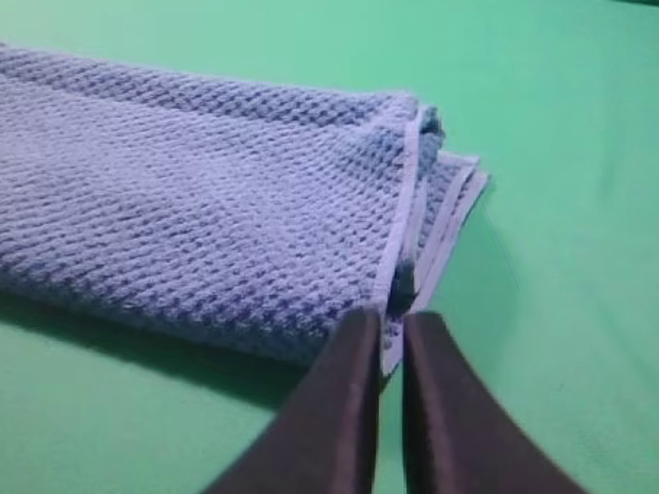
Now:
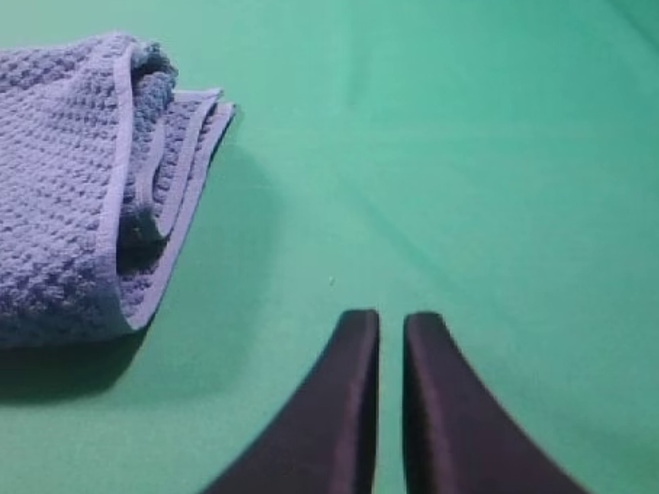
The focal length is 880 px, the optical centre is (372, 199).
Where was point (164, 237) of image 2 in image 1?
[416, 292]
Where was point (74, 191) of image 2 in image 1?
[356, 235]
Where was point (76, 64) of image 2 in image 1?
[365, 114]
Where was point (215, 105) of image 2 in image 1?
[473, 173]
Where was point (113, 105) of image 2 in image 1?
[400, 165]
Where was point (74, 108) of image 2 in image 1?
[364, 157]
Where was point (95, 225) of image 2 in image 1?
[373, 274]
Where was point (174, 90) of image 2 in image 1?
[439, 152]
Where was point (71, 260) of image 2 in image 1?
[350, 301]
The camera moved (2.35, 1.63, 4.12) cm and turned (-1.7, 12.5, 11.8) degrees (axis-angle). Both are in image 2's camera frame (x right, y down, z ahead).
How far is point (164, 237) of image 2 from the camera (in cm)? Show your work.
Match in image 1: (416, 292)
Lens distortion: small
Corrected for the turn = (416, 292) rotated by (1.7, -12.5, -11.8) degrees = (240, 275)
Disparity in x = 240 - 164 = 76 px
Pixels from centre = 240 - 372 = -132 px
Depth = (focal length · move right - pixels from centre · move ahead) / disparity = (880 · 2.35 - (-132) · 4.12) / 76 = (2068 - (-543.84)) / 76 = 2611.84 / 76 = 34.4 cm
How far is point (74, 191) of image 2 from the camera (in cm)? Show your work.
Match in image 1: (356, 235)
Lens distortion: small
Corrected for the turn = (356, 235) rotated by (1.7, -12.5, -11.8) degrees = (167, 232)
Disparity in x = 167 - 74 = 93 px
Pixels from centre = 167 - 372 = -205 px
Depth = (focal length · move right - pixels from centre · move ahead) / disparity = (880 · 2.35 - (-205) · 4.12) / 93 = (2068 - (-844.6)) / 93 = 2912.6 / 93 = 31.3 cm
